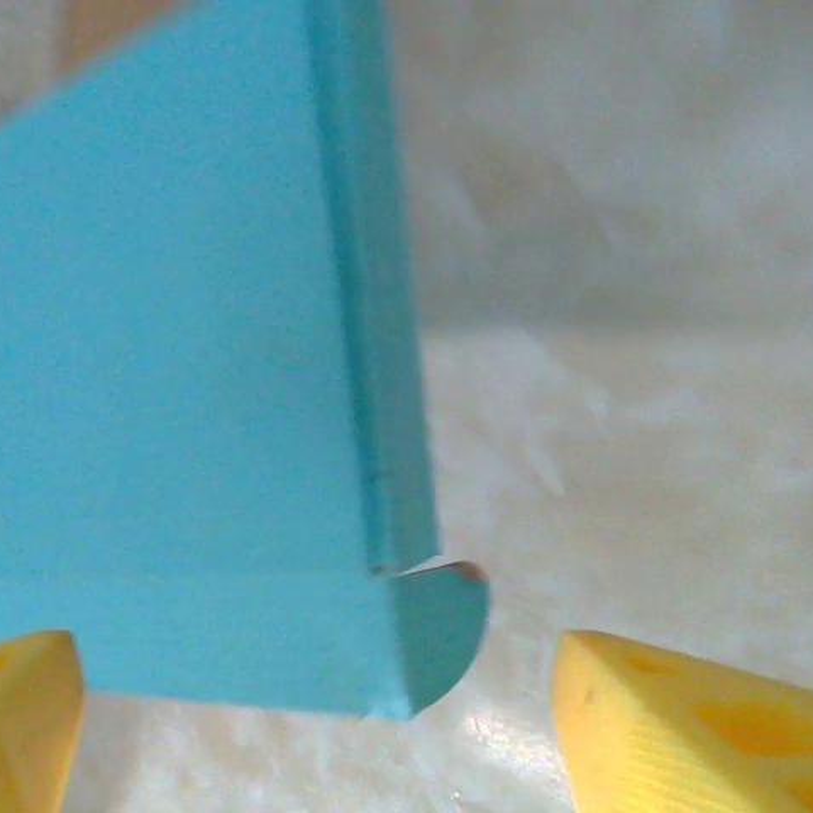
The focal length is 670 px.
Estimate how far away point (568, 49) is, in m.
0.20
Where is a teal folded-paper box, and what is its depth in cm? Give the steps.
Location: (129, 375)
Endpoints: (145, 34), (185, 699)
Size in pixels = sqrt((185 - 145)^2 + (699 - 34)^2) = 666 px
Real size: about 15.3 cm
Depth = focal length * real size / size in pixels = 670 * 15.3 / 666 = 15.4 cm
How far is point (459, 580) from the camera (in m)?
0.13
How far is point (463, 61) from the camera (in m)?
0.23
